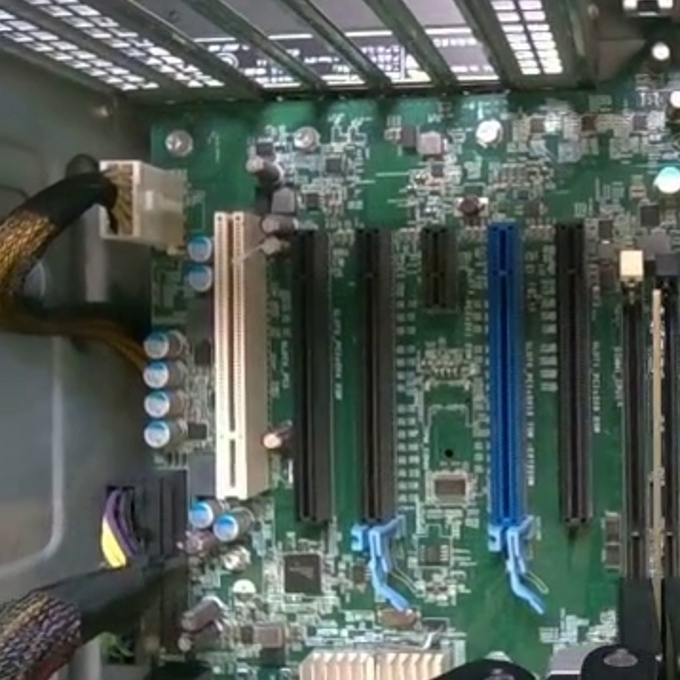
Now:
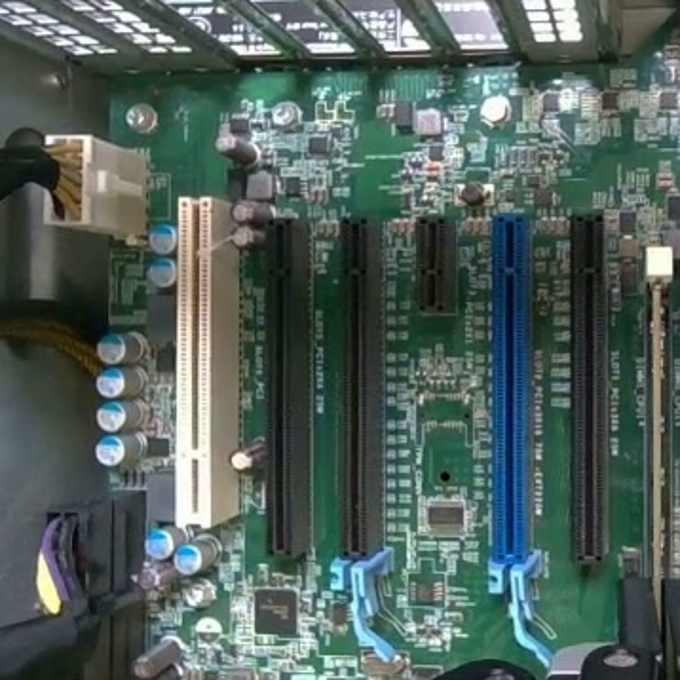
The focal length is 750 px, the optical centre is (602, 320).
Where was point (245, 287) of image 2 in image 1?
[272, 290]
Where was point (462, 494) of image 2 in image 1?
[464, 468]
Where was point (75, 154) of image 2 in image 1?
[125, 177]
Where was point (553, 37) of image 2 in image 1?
[537, 69]
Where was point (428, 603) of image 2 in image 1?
[435, 563]
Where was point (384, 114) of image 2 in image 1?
[391, 137]
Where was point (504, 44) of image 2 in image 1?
[495, 75]
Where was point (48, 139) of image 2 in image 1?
[102, 164]
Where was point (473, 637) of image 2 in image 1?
[475, 592]
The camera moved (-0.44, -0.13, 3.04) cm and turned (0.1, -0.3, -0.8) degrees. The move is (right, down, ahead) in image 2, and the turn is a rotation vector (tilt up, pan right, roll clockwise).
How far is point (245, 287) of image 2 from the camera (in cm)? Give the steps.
Match in image 1: (272, 290)
Lens distortion: small
Corrected for the turn = (272, 290) rotated by (-0.1, 0.3, 0.8) degrees = (277, 287)
Shift in x = 277 - 245 = 32 px
Pixels from centre = 277 - 602 = -325 px
Depth = (focal length × move right - pixels from centre × move ahead) / shift = (750 × (-0.44) - (-325) × 3.04) / 32 = (-330 - (-988)) / 32 = 658 / 32 = 20.6 cm
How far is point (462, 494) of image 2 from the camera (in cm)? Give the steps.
Match in image 1: (464, 468)
Lens distortion: small
Corrected for the turn = (464, 468) rotated by (-0.1, 0.3, 0.8) degrees = (466, 467)
Shift in y = 467 - 494 = -27 px
Pixels from centre = 467 - 320 = 147 px
Depth = (focal length × move down - pixels from centre × move ahead) / shift = (750 × (-0.13) - 147 × 3.04) / (-27) = (-97.5 - 446.88) / (-27) = -544.38 / (-27) = 20.2 cm
